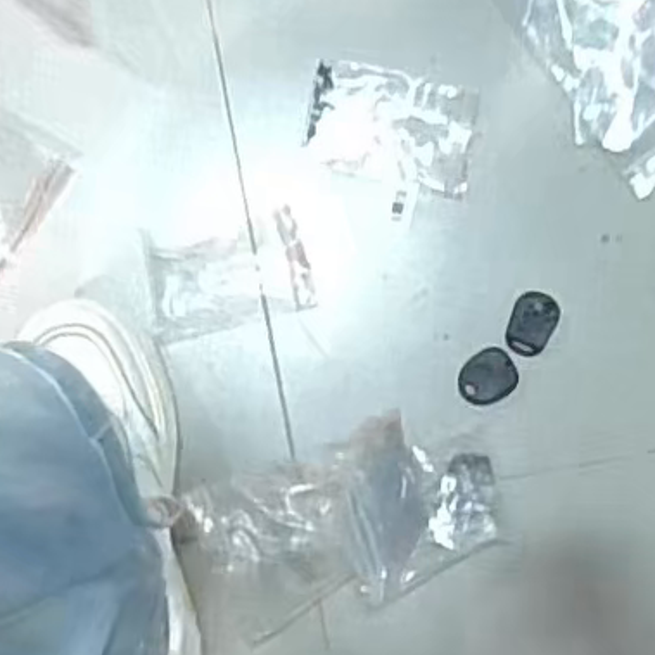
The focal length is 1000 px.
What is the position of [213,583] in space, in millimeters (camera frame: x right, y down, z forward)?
(-70, 157, 601)

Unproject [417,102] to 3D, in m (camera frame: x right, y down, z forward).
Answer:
(0.057, -0.138, 0.646)

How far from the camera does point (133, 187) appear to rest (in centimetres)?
64.1

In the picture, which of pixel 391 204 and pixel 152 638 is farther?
pixel 391 204

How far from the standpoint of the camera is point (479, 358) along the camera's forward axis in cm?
63.1

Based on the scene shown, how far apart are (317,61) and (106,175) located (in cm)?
14.9

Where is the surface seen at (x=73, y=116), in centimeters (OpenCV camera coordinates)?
(-15.6, -12.8, 64.6)

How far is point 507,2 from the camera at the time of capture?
64.6cm

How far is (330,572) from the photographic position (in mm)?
610

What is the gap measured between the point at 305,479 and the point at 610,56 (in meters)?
0.32

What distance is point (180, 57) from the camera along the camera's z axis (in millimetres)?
654

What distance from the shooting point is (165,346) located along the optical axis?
0.62 metres

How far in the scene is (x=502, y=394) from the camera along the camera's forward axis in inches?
24.70

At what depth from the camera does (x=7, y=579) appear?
367 mm

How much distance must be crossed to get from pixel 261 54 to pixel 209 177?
0.08m

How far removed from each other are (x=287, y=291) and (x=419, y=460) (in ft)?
0.44

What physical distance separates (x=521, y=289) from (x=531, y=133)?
0.316ft

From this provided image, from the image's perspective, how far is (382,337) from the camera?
0.63m

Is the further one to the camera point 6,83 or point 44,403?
point 6,83

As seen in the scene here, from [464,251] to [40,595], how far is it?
356 millimetres
